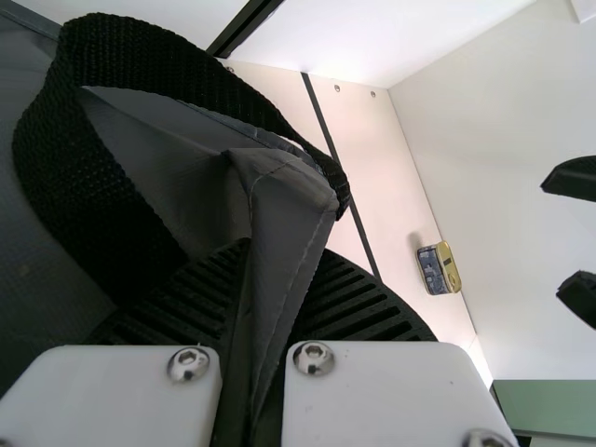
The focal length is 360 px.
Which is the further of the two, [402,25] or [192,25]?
[402,25]

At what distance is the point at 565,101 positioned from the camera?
0.635 meters

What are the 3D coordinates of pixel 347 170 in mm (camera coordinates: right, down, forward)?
(86, -81, 628)

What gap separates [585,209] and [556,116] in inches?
6.96

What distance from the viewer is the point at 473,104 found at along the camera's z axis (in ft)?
2.403

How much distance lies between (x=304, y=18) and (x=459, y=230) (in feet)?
1.877

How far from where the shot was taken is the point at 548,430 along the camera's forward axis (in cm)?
169.1

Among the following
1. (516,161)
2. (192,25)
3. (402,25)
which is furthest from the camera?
(516,161)

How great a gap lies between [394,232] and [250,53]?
40.2 cm

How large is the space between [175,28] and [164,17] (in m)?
0.023

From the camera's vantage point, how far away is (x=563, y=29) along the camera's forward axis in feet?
2.019

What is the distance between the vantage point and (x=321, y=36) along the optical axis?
0.521 metres

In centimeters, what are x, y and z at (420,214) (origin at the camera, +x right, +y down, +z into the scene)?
(26.6, -0.7, 78.8)

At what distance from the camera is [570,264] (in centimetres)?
69.0

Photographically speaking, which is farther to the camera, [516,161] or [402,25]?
[516,161]

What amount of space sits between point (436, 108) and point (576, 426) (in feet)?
5.635

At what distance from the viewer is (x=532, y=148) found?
2.240ft

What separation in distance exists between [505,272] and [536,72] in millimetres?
399

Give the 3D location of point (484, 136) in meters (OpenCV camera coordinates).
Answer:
(0.379, -0.165, 0.733)

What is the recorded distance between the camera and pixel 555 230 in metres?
0.690

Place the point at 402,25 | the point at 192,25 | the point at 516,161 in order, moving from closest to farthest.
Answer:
the point at 192,25 → the point at 402,25 → the point at 516,161

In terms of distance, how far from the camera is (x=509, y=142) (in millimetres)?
706

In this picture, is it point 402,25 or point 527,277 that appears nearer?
point 402,25
